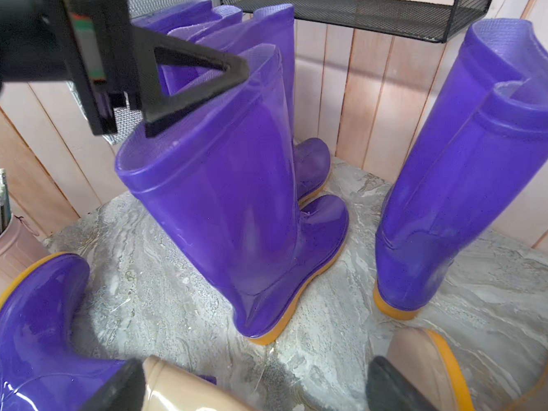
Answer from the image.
L/R offset to the upright purple boot near (x=233, y=213) ... left 20 millimetres
axial distance tip to the upright purple boot near (x=233, y=213) ... 127 millimetres
